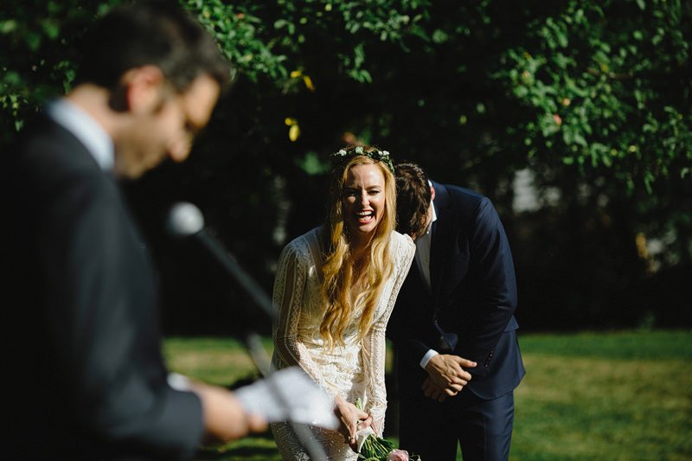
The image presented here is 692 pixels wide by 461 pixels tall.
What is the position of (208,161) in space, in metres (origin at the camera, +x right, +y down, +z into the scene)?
(-1.42, -0.71, 7.86)

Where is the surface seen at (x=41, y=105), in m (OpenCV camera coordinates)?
(-1.80, -0.74, 4.50)

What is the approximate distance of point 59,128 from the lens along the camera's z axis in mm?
1543

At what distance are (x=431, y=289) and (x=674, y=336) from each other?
14195mm

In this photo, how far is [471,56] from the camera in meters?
6.17

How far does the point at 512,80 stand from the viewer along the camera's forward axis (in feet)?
18.9

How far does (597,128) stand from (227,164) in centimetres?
395

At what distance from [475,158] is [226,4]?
2.51m

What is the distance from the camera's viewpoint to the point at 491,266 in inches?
169

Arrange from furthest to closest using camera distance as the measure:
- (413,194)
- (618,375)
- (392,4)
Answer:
1. (618,375)
2. (392,4)
3. (413,194)

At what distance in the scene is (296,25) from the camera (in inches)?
213

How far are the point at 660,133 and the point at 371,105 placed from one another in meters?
2.70

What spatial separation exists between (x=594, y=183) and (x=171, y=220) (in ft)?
57.9

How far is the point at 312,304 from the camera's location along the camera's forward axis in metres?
3.88

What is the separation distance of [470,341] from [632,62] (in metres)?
3.24

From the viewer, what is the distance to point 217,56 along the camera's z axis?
5.73ft

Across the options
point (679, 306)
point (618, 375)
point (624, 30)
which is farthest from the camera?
point (679, 306)

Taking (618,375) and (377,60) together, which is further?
(618,375)

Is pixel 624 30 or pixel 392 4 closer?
pixel 392 4

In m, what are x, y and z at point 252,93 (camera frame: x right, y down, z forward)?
(-0.74, -1.08, 6.00)

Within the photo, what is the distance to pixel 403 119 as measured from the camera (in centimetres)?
668

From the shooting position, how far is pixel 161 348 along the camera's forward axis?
161 centimetres

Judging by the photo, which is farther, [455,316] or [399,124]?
[399,124]
